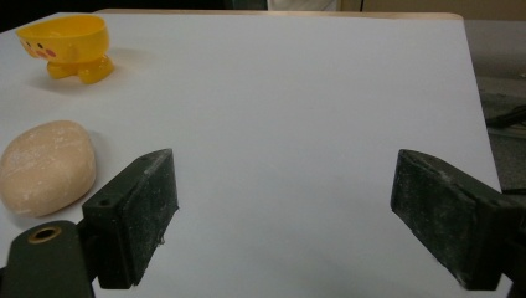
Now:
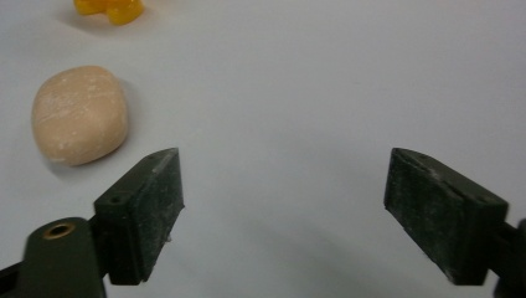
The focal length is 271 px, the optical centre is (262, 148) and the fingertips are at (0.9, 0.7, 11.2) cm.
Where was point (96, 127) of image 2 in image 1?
[63, 174]
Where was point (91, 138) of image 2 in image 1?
[57, 186]
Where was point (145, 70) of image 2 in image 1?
[115, 120]
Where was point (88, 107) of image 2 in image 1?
[55, 157]
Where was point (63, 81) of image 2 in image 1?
[31, 136]
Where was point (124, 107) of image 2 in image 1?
[92, 154]
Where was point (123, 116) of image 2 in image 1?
[90, 162]
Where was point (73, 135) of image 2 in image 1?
[39, 185]
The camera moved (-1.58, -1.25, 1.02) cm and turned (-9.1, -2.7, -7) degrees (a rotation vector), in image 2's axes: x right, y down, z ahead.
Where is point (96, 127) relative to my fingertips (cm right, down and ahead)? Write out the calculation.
In image 1: (63, 174)
Lens distortion: small
Corrected for the turn = (63, 174) rotated by (9.1, 2.7, 7) degrees = (82, 108)
Parallax in y = 108 - 127 = -19 px
Pixels from centre = 108 - 148 = -40 px
Depth = (focal length * move down - pixels from centre * move ahead) / parallax = (271 * (-1.25) - (-40) * 1.02) / (-19) = (-338.75 - (-40.8)) / (-19) = -297.95 / (-19) = 15.7 cm
Right of the camera = (x - centre x) * depth / focal length = (96 - 262) * 15.7 / 271 = -9.6 cm
Down from the camera = (y - centre y) * depth / focal length = (127 - 148) * 15.7 / 271 = -1.2 cm
Offset = (right, down, depth) - fingertips = (-9.6, -1.2, 15.7) - (0.9, 0.7, 11.2) = (-10.5, -1.9, 4.5) cm
Between the fingers? no
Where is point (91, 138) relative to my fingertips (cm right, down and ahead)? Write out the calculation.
In image 1: (57, 186)
Lens distortion: small
Corrected for the turn = (57, 186) rotated by (9.1, 2.7, 7) degrees = (76, 119)
Parallax in y = 119 - 138 = -19 px
Pixels from centre = 119 - 148 = -29 px
Depth = (focal length * move down - pixels from centre * move ahead) / parallax = (271 * (-1.25) - (-29) * 1.02) / (-19) = (-338.75 - (-29.58)) / (-19) = -309.17 / (-19) = 16.3 cm
Right of the camera = (x - centre x) * depth / focal length = (91 - 262) * 16.3 / 271 = -10.3 cm
Down from the camera = (y - centre y) * depth / focal length = (138 - 148) * 16.3 / 271 = -0.6 cm
Offset = (right, down, depth) - fingertips = (-10.3, -0.6, 16.3) - (0.9, 0.7, 11.2) = (-11.2, -1.3, 5.1) cm
Between the fingers? no
